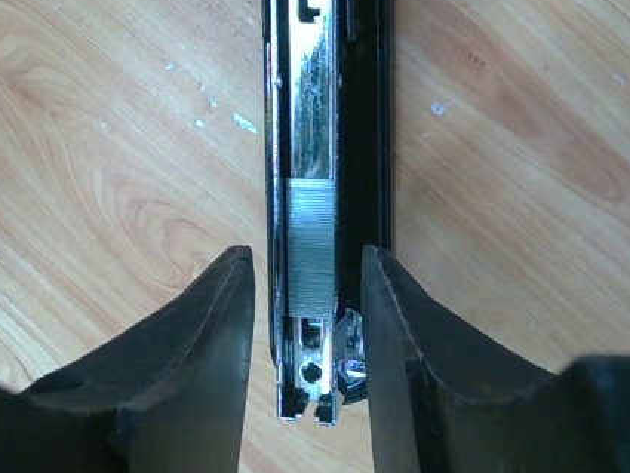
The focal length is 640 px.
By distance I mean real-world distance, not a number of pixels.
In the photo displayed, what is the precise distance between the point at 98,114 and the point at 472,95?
109mm

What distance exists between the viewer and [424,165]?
0.173 m

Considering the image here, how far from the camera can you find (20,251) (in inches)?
8.22

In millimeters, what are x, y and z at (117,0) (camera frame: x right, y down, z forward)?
(-56, -67, 175)

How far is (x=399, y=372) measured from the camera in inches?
3.10

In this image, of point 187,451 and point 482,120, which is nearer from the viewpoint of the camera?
point 187,451

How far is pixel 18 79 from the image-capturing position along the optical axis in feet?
0.621

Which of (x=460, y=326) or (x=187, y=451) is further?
(x=460, y=326)

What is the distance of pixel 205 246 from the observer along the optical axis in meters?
0.195

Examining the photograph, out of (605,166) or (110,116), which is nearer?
(605,166)

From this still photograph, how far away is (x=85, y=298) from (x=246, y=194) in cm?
6.8

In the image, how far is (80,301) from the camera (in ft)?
0.689

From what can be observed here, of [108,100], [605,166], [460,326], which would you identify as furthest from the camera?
[108,100]

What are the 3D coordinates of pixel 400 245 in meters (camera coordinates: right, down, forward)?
(0.024, 0.002, 0.182)

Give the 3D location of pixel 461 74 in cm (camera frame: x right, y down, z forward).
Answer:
(3.8, -4.2, 16.3)

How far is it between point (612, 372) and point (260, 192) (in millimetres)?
155

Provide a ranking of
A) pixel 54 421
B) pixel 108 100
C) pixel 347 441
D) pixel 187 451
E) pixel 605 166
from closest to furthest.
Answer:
pixel 54 421
pixel 187 451
pixel 605 166
pixel 108 100
pixel 347 441

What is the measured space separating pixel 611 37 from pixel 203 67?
107 mm

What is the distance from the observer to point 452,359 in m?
0.083

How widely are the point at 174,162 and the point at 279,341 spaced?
64mm

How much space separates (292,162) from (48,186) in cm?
9.4

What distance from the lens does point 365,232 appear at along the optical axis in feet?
0.525

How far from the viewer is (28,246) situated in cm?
20.8
